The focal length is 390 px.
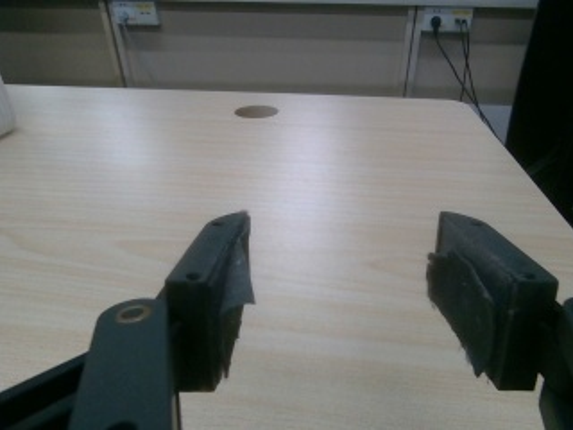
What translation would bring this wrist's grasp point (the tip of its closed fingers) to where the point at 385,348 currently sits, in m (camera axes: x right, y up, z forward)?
(0.028, -0.051, 0.054)

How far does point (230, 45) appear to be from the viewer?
156.9cm

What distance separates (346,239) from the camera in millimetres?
235

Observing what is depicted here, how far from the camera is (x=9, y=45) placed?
5.450ft

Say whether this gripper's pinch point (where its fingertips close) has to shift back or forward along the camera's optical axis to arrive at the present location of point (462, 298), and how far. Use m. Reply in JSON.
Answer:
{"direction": "back", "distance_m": 0.027}

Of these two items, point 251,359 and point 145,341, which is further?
point 251,359

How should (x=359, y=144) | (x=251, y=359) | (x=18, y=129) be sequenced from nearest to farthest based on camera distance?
(x=251, y=359) → (x=359, y=144) → (x=18, y=129)

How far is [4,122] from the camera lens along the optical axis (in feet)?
1.245

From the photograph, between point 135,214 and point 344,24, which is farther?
point 344,24

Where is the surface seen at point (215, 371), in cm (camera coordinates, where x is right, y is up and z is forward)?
(-1.3, -3.0, 7.5)

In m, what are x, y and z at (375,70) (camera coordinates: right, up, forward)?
(0.359, 0.582, 1.553)

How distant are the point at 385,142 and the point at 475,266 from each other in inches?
11.92

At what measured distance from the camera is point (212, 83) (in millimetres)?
1664

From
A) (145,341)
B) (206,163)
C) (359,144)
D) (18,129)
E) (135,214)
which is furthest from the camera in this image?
(18,129)

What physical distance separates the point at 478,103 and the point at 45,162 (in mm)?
1632

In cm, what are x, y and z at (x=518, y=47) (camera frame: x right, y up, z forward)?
(88.8, 64.1, 143.5)

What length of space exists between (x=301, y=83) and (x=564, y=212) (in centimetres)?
107.3

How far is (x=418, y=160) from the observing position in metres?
0.333

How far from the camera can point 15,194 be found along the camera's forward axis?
0.948ft

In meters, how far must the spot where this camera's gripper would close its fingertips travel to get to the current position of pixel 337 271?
0.102

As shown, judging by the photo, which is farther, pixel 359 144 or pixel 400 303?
pixel 359 144

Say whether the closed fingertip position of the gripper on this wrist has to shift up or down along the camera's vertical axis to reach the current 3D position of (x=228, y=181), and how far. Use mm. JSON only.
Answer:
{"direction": "up", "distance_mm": 32}

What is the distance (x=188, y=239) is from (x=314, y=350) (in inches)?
4.30

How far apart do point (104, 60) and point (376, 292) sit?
1.797 m

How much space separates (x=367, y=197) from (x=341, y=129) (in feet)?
0.463

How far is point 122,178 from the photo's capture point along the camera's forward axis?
1.014ft

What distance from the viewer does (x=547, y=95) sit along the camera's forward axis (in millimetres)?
1132
